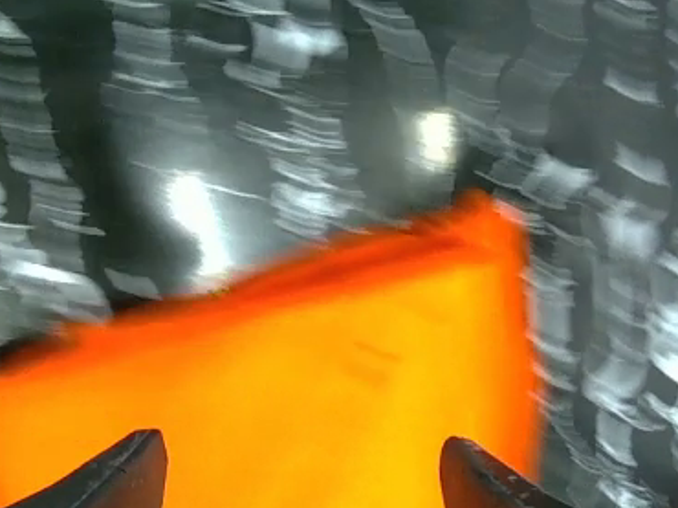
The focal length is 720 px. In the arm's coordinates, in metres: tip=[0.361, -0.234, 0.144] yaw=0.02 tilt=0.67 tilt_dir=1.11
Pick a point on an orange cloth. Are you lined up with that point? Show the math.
Orange cloth: at (306, 389)
Spot straight below the gripper: (200, 334)
Error right in the image: about 0.037 m
Error up in the image: about -0.021 m
Image right, in the arm's axes = (cos(yaw), sin(yaw)) = (cos(0.02), sin(0.02)) = (1.000, 0.020)
Image up, in the arm's axes = (-sin(yaw), cos(yaw)) = (-0.020, 1.000)
Move = error right * image right + error up * image up = 0.037 * (1.000, 0.020) + (-0.021) * (-0.020, 1.000) = (0.037, -0.020) m
Target = tip + move = (0.361, -0.234) + (0.037, -0.020) = (0.398, -0.254) m
Length of the move = sqrt(0.037^2 + (-0.020)^2) = 0.042 m
Lined up (within 0.02 m)? 0.042 >= 0.02, so no
